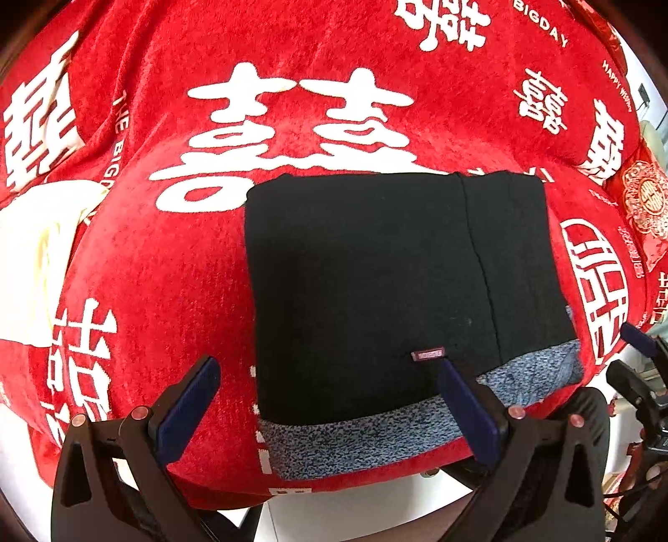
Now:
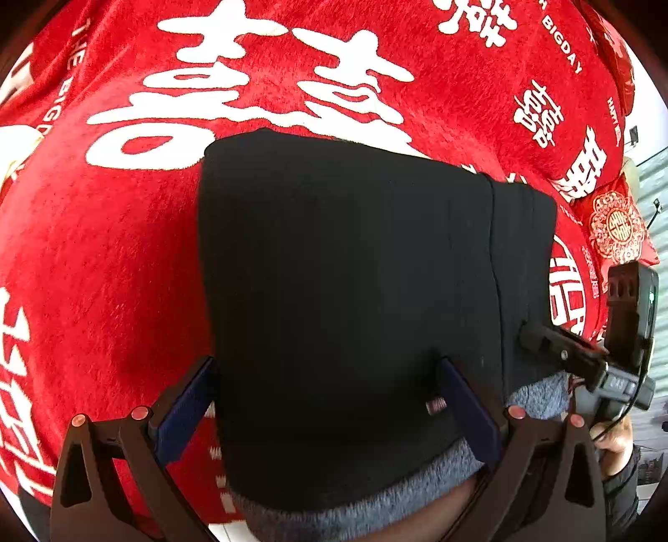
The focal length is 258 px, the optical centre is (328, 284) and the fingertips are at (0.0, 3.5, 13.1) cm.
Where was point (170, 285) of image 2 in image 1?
[230, 290]
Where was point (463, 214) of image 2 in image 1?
[437, 213]
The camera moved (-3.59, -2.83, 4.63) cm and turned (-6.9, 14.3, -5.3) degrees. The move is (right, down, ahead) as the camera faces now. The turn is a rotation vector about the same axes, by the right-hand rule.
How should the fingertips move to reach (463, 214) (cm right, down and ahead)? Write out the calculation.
Same point in image 1: (437, 213)
Lens distortion: large, but it has little effect on this depth
Corrected for the turn = (437, 213) rotated by (6.9, -14.3, 5.3) degrees = (377, 192)
Disparity in x = 377 - 463 = -86 px
Pixels from centre = 377 - 328 = 49 px
Depth = (focal length · move right - pixels from centre · move ahead) / disparity = (258 · (-3.59) - 49 · 4.63) / (-86) = (-926.22 - 226.87) / (-86) = -1153.09 / (-86) = 13.4 cm
Right of the camera ≈ 8.0 cm
Down from the camera ≈ -4.1 cm
From the fingertips = (right, down, depth) - fingertips = (8.0, -4.1, 13.4) - (0.0, 3.5, 13.1) = (8.0, -7.6, 0.3) cm
Between the fingers? no
